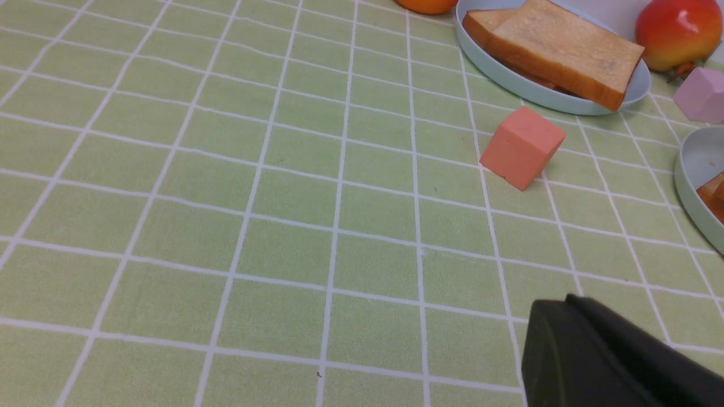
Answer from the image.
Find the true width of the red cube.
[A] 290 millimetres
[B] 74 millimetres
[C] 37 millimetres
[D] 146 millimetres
C

